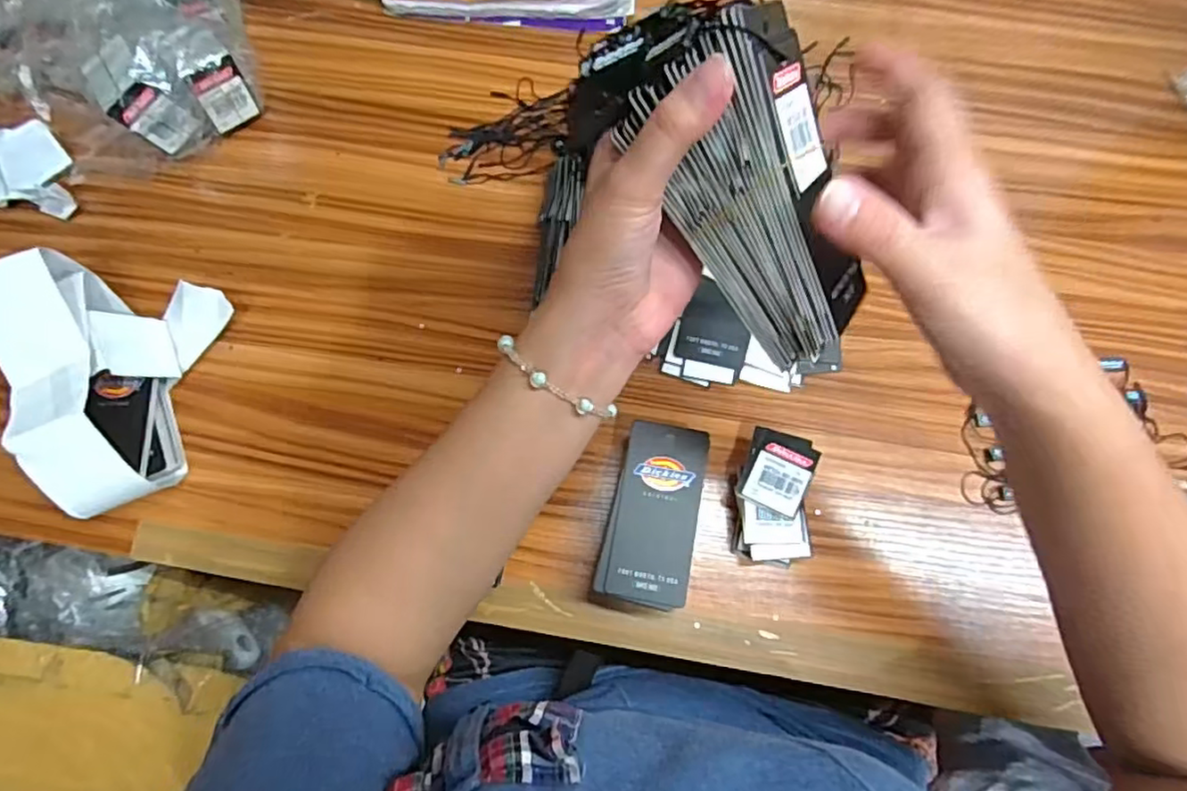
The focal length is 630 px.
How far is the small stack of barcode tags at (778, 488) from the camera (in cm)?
41.3
